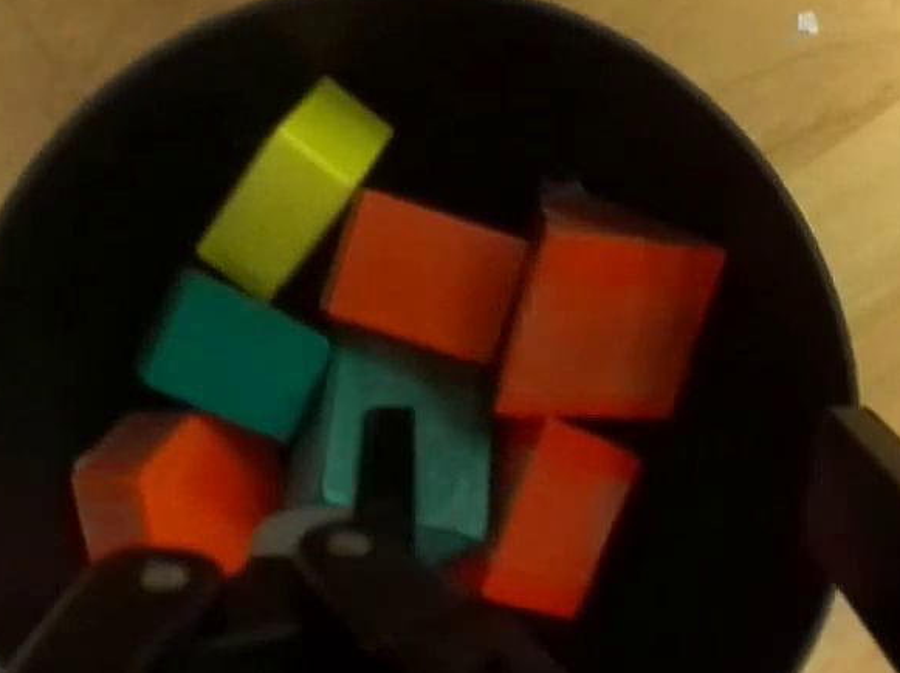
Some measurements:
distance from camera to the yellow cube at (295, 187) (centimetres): 22
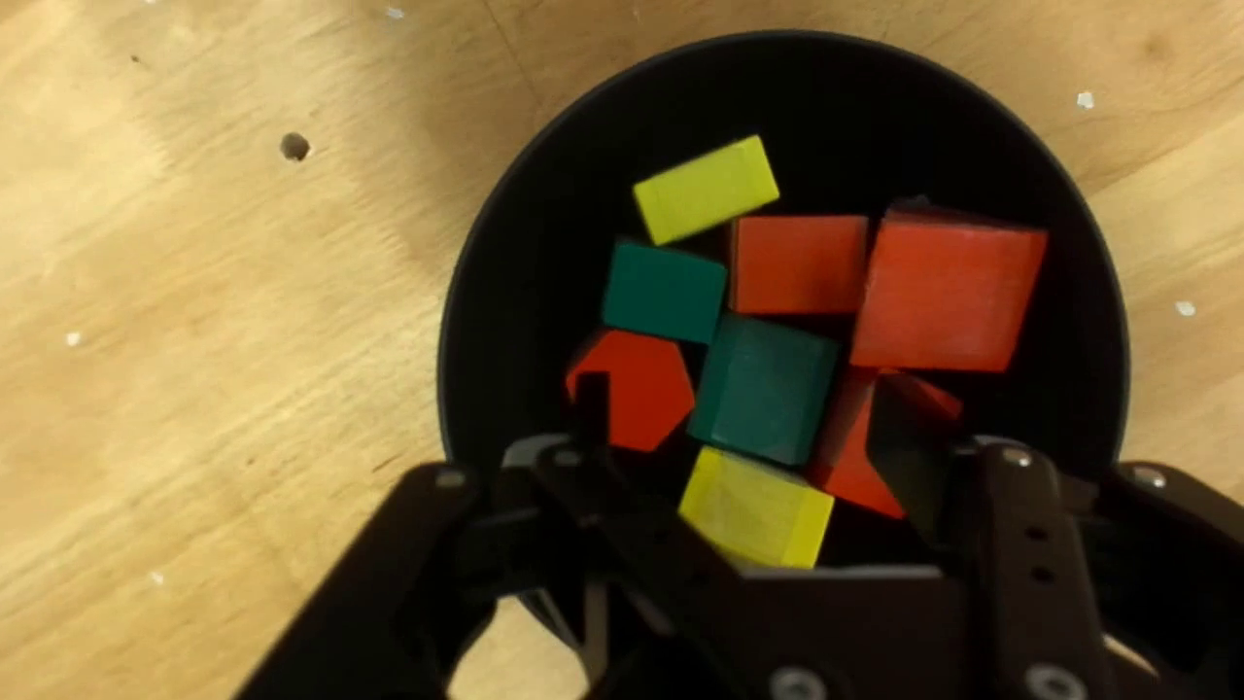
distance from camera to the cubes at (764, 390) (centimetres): 21
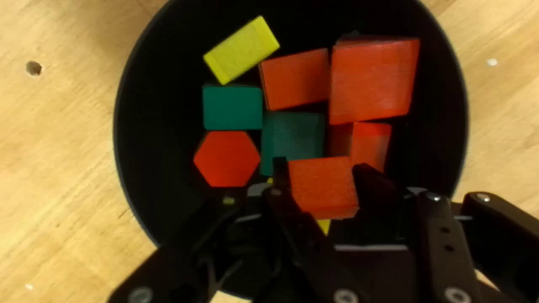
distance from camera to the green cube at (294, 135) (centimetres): 18
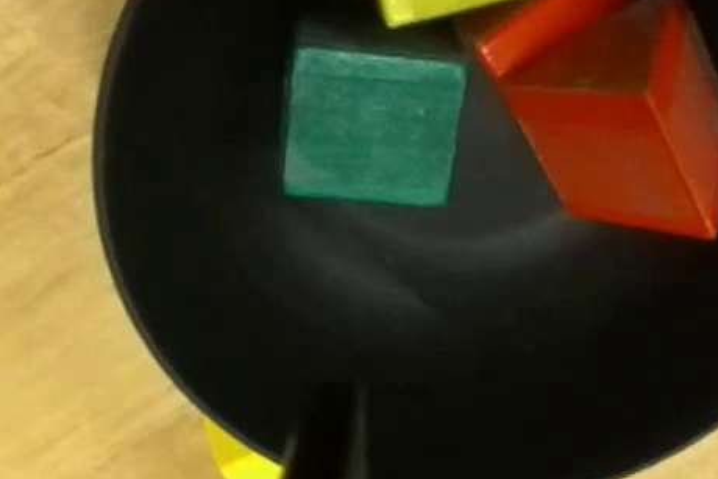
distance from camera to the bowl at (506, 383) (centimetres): 30
